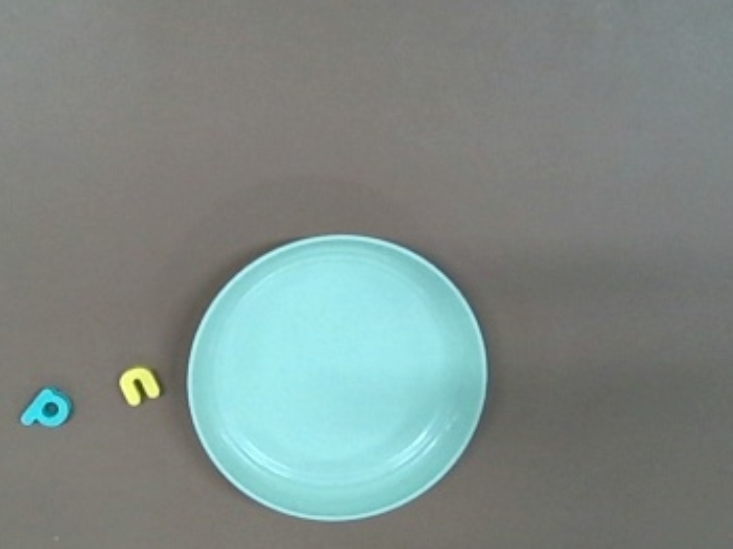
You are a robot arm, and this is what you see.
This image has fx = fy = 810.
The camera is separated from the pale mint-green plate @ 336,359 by 55.3cm.
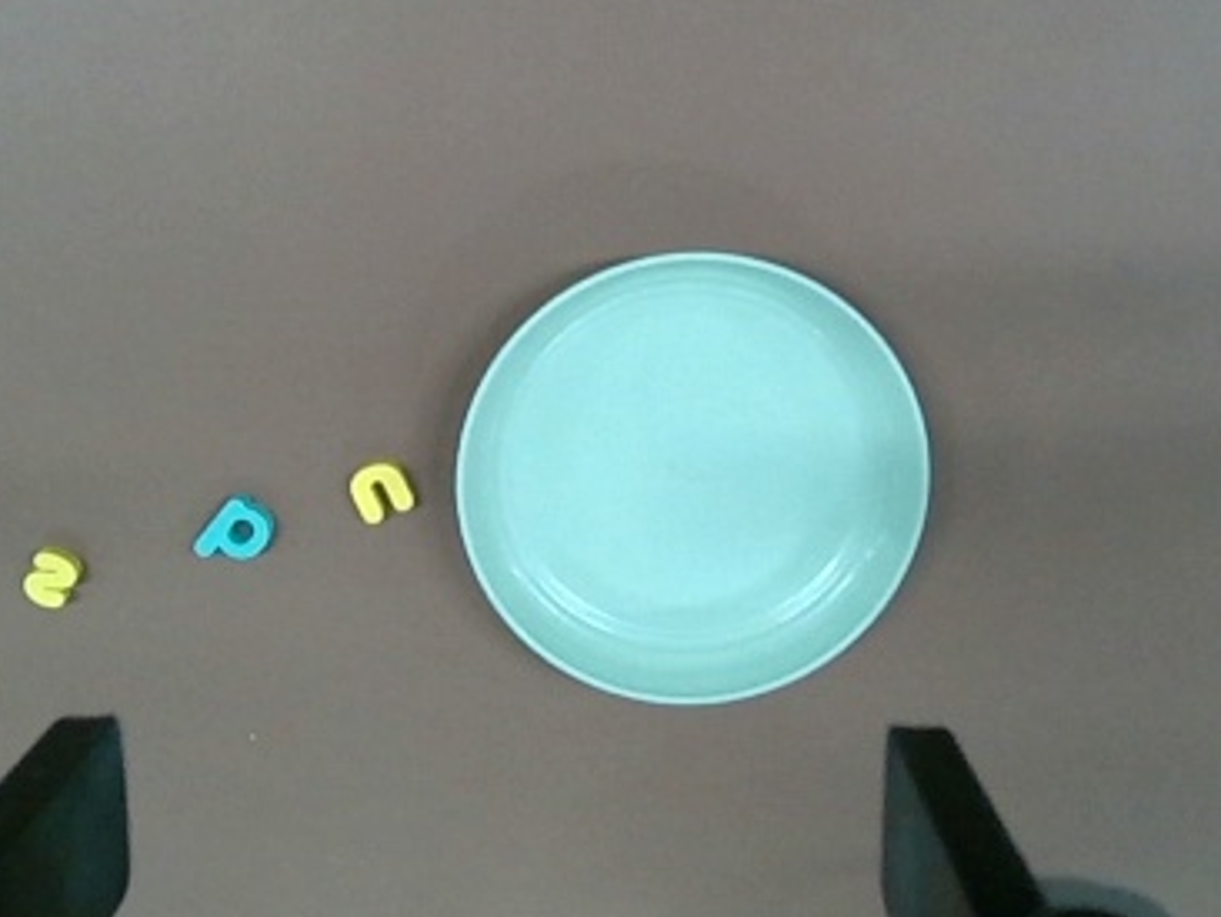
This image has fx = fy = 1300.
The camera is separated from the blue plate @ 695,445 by 55.8cm.
